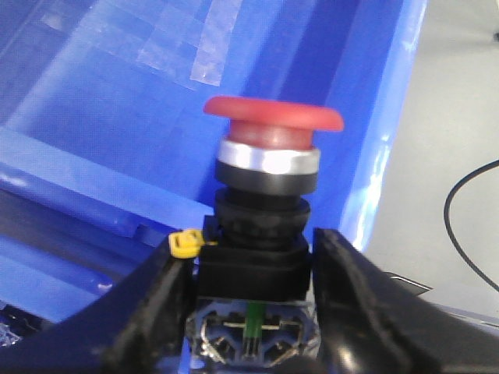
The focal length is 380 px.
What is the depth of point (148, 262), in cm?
9.6
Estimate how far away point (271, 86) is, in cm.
39.6
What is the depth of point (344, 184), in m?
0.205
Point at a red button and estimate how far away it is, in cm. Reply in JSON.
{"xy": [262, 124], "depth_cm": 9.6}
